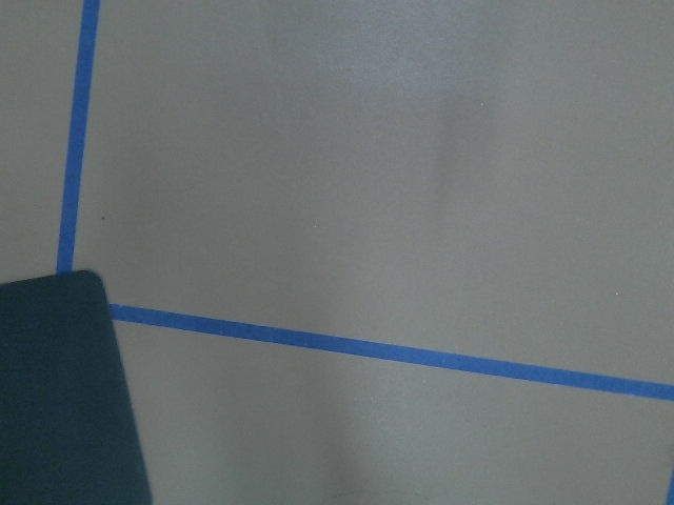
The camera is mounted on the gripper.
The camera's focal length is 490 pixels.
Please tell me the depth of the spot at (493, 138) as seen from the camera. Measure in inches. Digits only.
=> 11.3
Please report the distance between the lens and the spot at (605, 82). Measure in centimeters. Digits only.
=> 28.4
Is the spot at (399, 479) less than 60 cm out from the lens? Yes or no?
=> yes
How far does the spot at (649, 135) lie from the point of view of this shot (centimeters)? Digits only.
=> 28.7
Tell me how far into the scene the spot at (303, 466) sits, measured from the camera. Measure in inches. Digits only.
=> 12.2
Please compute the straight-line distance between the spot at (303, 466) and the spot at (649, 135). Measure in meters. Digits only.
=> 0.293
